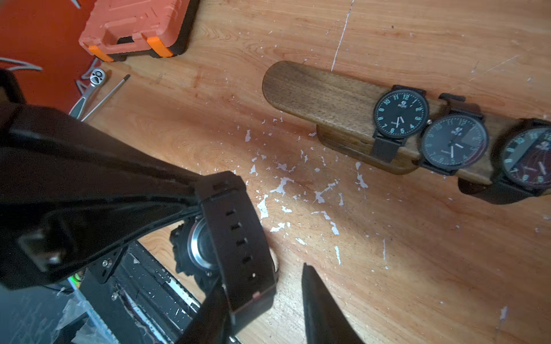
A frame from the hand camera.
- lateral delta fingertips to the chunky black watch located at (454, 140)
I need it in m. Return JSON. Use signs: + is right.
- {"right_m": 0.14}
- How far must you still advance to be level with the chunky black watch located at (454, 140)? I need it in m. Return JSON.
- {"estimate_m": 0.08}
